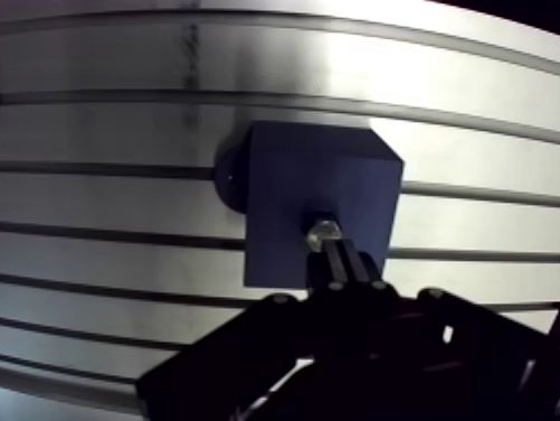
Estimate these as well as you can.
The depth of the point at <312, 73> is 249mm.
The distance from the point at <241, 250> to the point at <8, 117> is 193mm.
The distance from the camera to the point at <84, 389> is 356mm.
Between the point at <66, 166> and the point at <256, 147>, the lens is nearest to the point at <256, 147>.
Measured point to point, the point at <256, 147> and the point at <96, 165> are 134mm apart.
